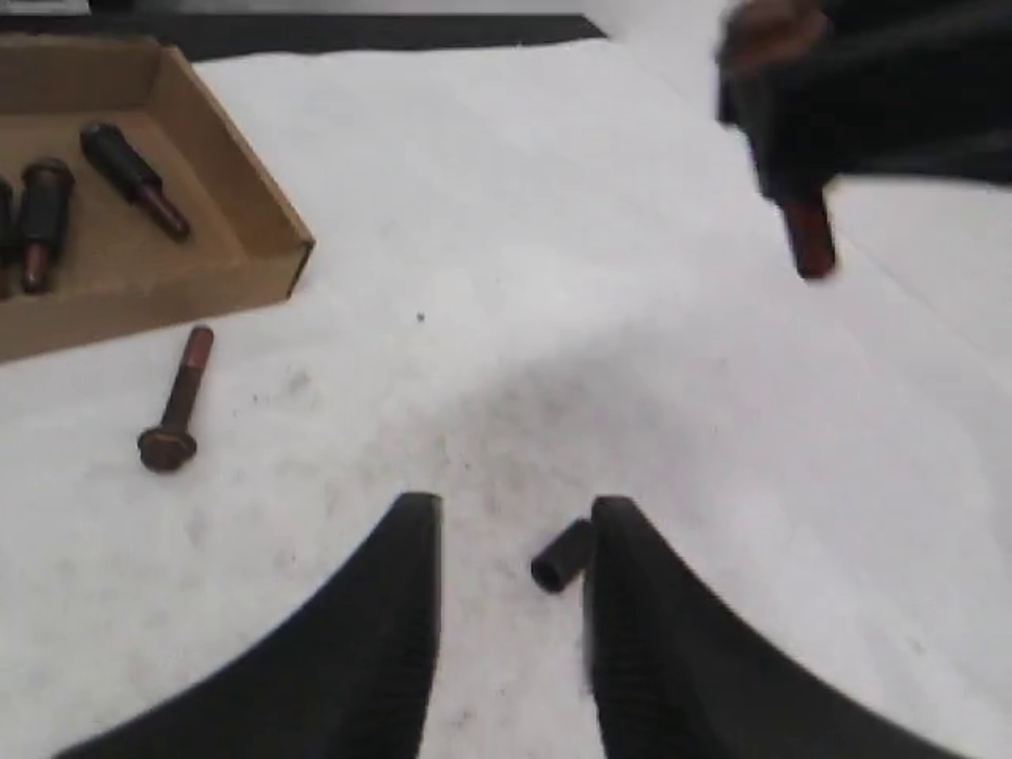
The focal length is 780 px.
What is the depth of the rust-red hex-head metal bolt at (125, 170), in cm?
39.0
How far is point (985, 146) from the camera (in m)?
0.14
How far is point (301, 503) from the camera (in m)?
0.30
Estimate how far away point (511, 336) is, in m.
0.42
